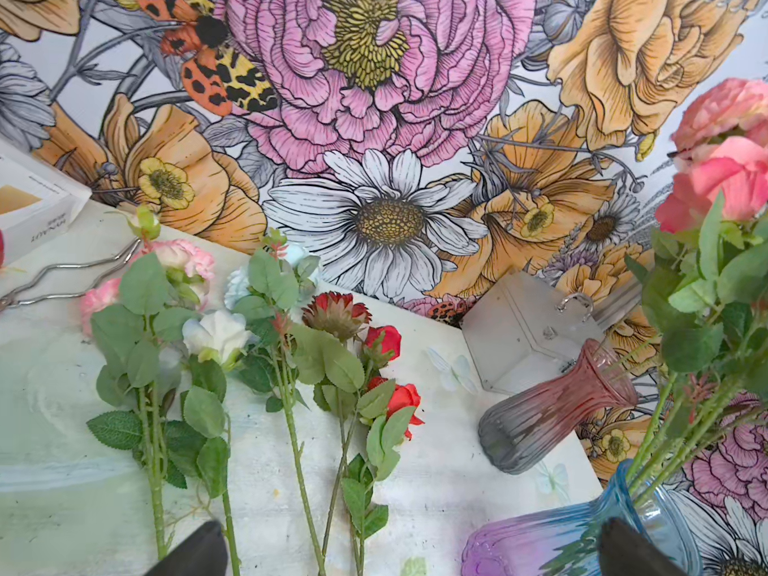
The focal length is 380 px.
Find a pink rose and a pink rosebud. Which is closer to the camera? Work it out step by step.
Pink rose: pixel (740, 170), depth ≈ 27.7 cm
Pink rosebud: pixel (103, 295), depth ≈ 32.7 cm
Depths: 27.7 < 32.7
Closer: pink rose
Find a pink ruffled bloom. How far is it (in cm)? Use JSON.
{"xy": [385, 78], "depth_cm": 43.2}
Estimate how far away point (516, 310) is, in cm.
68.3
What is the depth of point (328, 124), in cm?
45.4
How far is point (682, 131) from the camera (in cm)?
34.7
